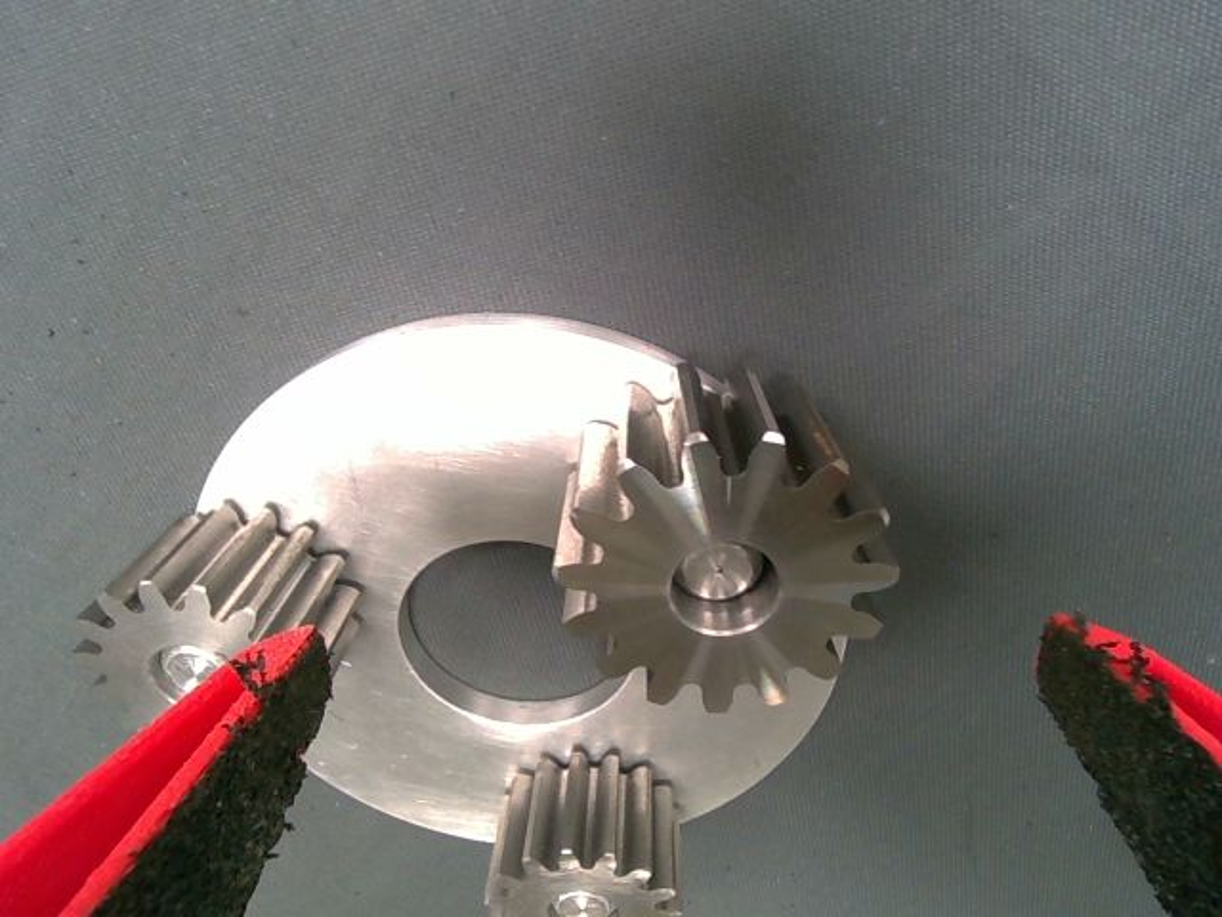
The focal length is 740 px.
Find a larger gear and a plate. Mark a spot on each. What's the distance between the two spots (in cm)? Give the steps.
Larger gear: pixel (726, 564), depth ~ 11.3 cm
Plate: pixel (422, 419), depth ~ 13.2 cm
Offset in the image plane ~ 5.7 cm
Depth offset = 13.2 - 11.3 = 1.9 cm
Distance = sqrt(offset in the image plane**2 + depth offset**2) = sqrt(5.7**2 + 1.9**2) = 6.0 cm
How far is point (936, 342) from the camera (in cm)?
13.1
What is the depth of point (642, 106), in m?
0.11
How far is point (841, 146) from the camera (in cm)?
11.6
